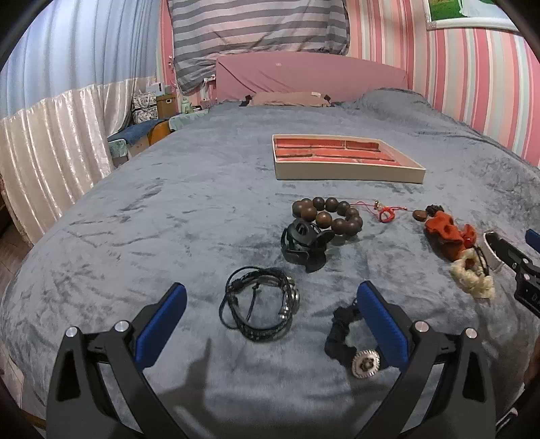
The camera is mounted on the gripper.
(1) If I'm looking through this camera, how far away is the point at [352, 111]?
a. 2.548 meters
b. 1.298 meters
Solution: b. 1.298 meters
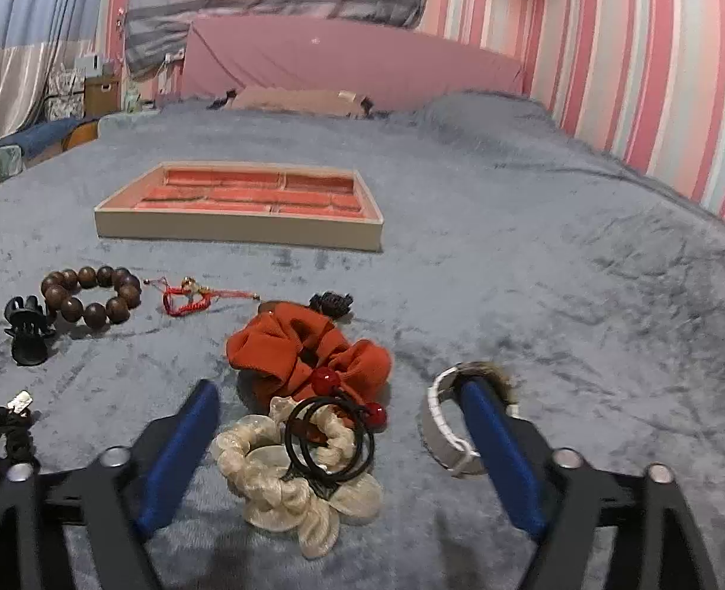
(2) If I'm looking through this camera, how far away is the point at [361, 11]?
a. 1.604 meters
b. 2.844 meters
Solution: a. 1.604 meters
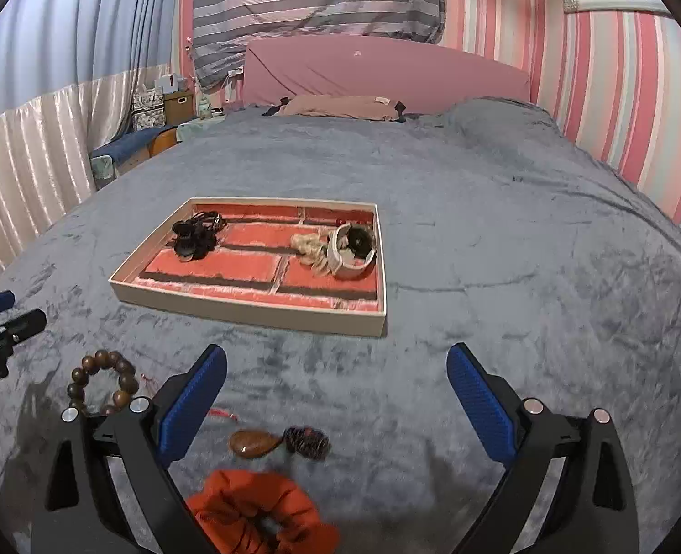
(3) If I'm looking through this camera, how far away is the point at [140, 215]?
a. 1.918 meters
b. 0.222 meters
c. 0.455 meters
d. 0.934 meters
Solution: c. 0.455 meters
